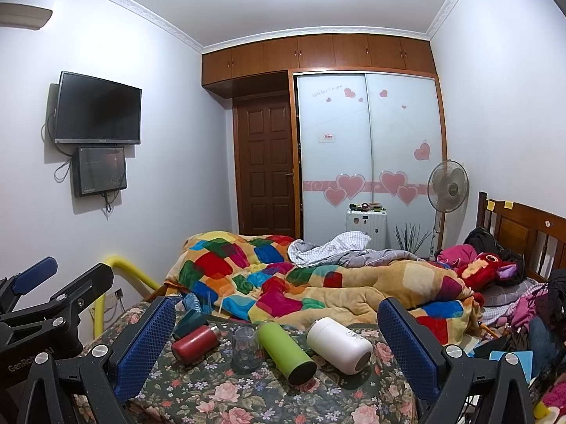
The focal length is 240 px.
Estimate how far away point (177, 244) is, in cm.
212.6
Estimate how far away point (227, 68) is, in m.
2.201
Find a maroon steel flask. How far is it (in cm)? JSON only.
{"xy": [200, 341], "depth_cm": 50.9}
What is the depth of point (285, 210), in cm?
309.4
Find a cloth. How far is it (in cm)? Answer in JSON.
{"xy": [302, 253], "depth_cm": 129.5}
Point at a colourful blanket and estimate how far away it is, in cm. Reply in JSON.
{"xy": [247, 272], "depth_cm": 115.4}
